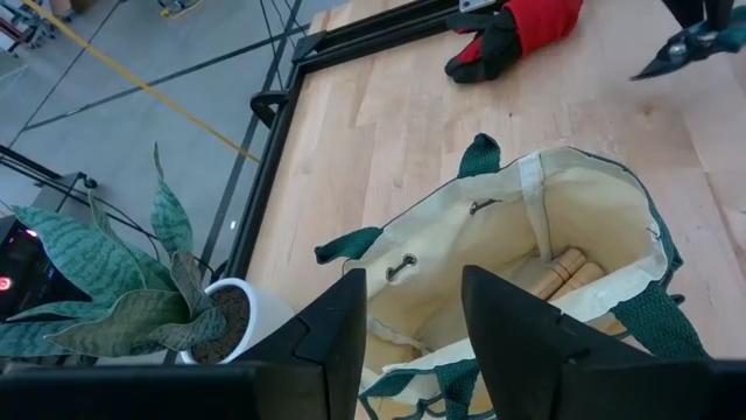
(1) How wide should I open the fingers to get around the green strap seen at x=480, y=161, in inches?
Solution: 0.9 inches
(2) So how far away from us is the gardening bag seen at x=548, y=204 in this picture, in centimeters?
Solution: 26.3 centimeters
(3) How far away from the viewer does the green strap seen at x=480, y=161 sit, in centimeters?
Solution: 24.0 centimeters
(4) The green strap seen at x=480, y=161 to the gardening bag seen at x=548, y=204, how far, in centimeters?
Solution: 6.4 centimeters
